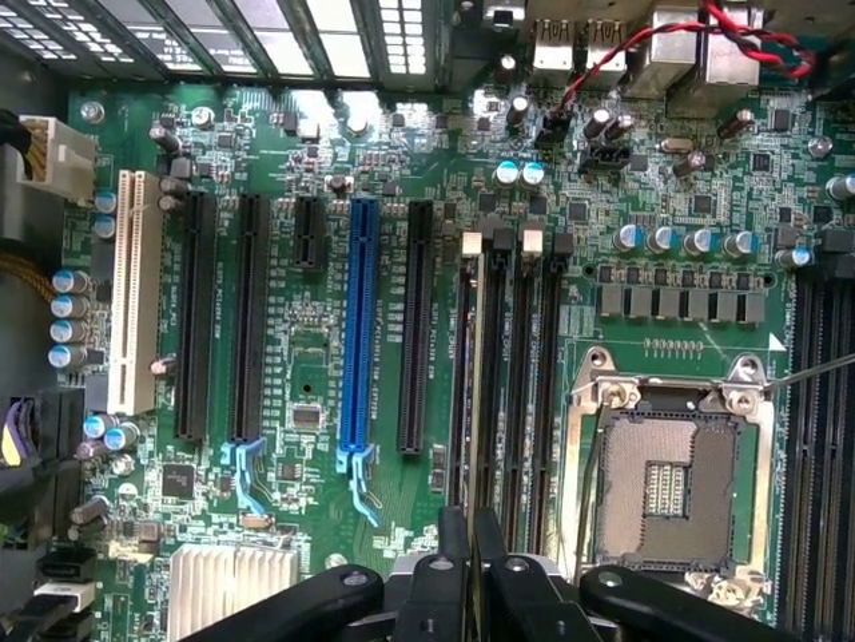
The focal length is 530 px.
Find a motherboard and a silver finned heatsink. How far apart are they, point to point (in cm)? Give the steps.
Motherboard: pixel (369, 310), depth ≈ 19.0 cm
Silver finned heatsink: pixel (215, 581), depth ≈ 19.1 cm
Difference in the image plane ≈ 11.4 cm
Depth difference = 19.1 - 19.0 = 0.1 cm
Distance = sqrt(difference in the image plane^2 + depth difference^2) = sqrt(11.4^2 + 0.1^2) = 11.4 cm
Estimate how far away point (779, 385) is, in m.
0.18
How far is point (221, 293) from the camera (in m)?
0.20
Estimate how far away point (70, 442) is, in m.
0.19
